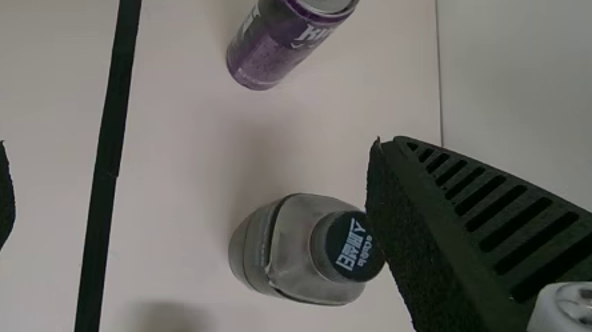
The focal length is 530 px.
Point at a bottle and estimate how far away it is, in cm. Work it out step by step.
Position in the image: (304, 248)
Edge pixels: (299, 300), (316, 195)
Span in the image = √((316 - 299)² + (300 - 195)²) = 106 px
Real span ≈ 6.4 cm
Depth = focal length · real span / span in the image = 530 · 6.4 / 106 = 32.0 cm
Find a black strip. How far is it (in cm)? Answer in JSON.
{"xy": [112, 128], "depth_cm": 43.3}
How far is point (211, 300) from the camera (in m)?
0.42
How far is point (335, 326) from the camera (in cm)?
43.8
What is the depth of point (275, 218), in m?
0.33
